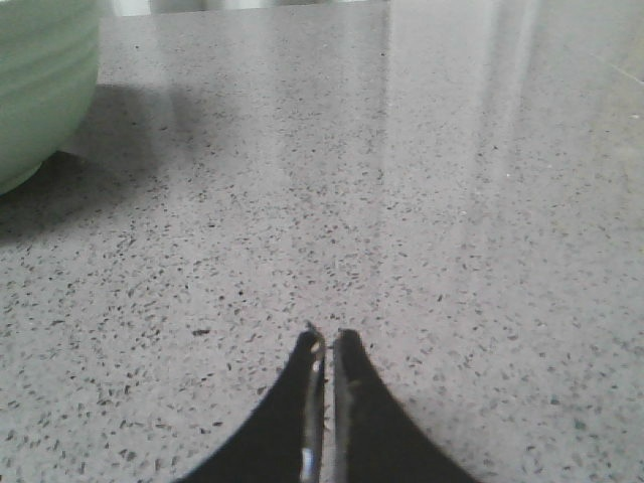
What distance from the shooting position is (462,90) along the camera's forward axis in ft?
1.149

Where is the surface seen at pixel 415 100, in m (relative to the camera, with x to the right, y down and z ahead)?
(0.061, -0.090, 0.339)

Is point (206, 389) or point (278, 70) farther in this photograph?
point (278, 70)

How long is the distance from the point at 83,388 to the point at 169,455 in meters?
0.040

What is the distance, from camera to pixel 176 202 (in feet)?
0.799

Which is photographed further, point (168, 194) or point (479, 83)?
point (479, 83)

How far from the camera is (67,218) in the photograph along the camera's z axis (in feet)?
0.769

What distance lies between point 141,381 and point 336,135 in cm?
18.9

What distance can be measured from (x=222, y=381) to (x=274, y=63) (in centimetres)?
31.3

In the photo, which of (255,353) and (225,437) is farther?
(255,353)

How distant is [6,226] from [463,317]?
207 millimetres

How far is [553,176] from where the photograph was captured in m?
0.253

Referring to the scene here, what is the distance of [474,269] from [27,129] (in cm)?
19.8

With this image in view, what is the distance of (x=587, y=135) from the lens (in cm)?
28.9

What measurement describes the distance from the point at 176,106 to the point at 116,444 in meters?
0.252

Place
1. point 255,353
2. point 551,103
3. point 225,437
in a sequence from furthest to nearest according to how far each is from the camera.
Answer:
point 551,103, point 255,353, point 225,437

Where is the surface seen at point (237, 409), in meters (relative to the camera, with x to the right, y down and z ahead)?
(-0.027, 0.054, 0.150)

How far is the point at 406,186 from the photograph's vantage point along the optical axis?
0.819ft

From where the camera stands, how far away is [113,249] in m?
0.215

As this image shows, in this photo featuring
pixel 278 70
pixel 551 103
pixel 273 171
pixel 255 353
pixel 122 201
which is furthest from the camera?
pixel 278 70

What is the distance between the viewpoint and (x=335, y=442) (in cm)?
10.1

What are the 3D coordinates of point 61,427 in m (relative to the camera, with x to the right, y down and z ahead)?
(-0.078, 0.058, 0.147)

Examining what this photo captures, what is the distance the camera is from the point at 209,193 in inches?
9.83
